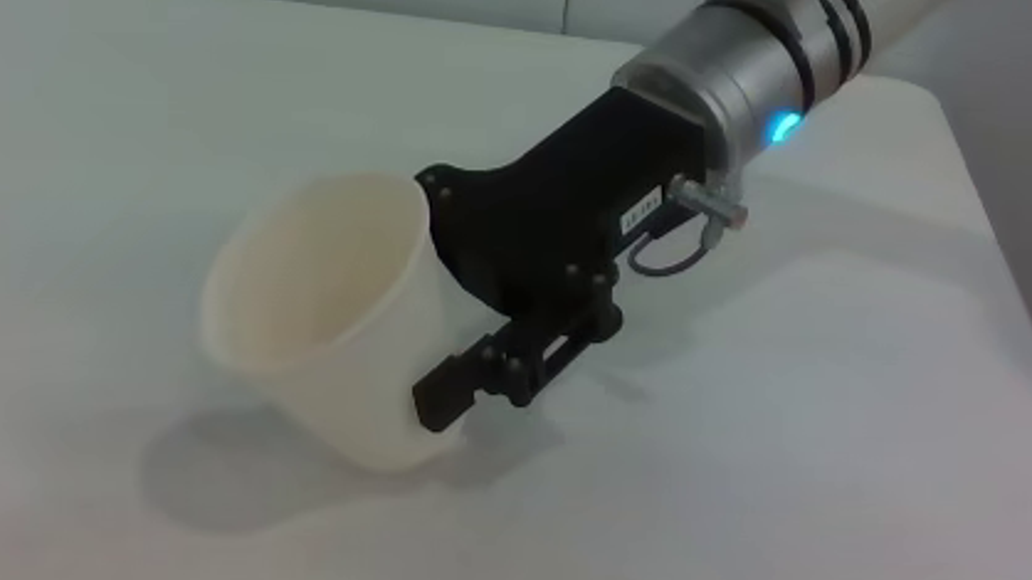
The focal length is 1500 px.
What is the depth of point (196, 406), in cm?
52.8
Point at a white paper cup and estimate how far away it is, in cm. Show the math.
Location: (322, 312)
Edges: (301, 188), (354, 462)
Apparent span = √((354 − 301)² + (462 − 188)²) = 279 px
Real span ≈ 9.2 cm
Depth = focal length × real span ÷ apparent span = 1500 × 9.2 ÷ 279 = 49.5 cm
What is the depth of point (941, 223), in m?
0.722
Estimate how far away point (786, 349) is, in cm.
59.8
